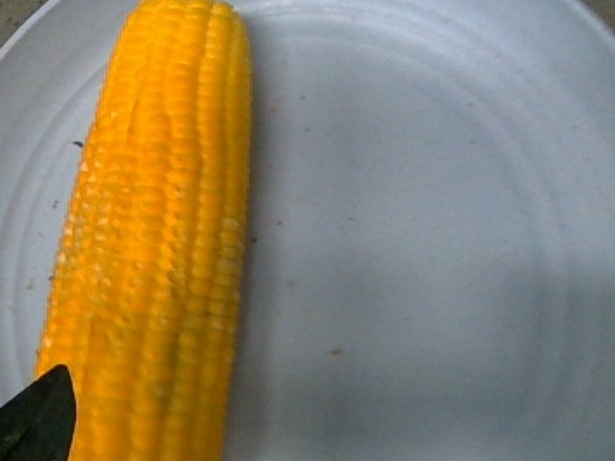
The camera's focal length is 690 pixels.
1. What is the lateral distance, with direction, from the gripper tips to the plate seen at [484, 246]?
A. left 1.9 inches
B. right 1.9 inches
B. right 1.9 inches
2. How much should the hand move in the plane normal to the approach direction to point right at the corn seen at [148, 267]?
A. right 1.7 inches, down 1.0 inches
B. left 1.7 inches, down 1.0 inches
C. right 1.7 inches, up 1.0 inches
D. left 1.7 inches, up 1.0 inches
B. left 1.7 inches, down 1.0 inches
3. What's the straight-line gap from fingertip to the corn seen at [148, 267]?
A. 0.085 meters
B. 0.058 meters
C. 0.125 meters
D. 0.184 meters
A. 0.085 meters
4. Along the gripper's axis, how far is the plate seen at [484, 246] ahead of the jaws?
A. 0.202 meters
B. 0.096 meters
B. 0.096 meters
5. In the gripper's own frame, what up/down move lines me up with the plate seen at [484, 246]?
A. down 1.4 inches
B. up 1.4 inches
A. down 1.4 inches
